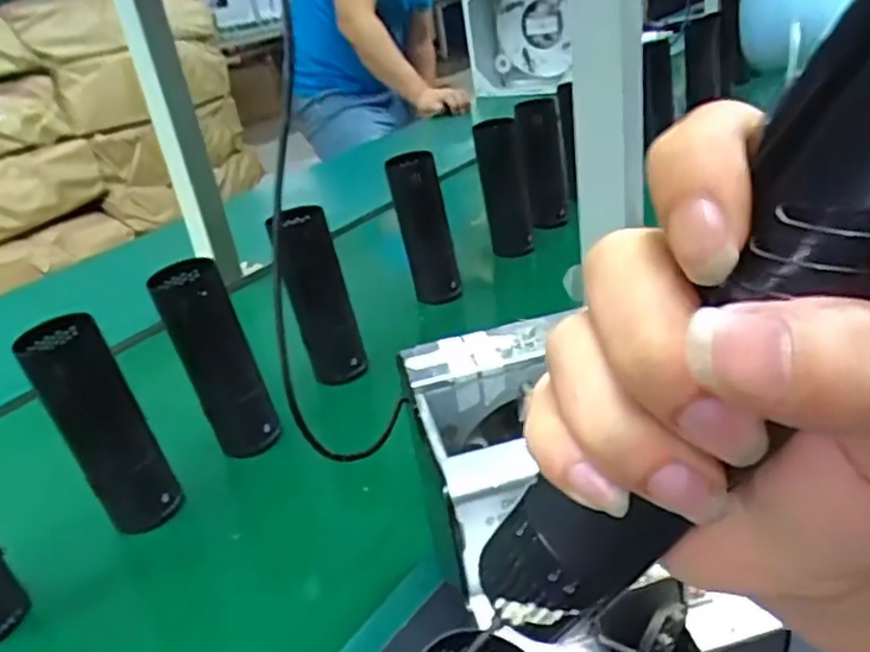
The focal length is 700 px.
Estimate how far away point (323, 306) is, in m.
0.631
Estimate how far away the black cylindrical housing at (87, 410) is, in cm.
51.4
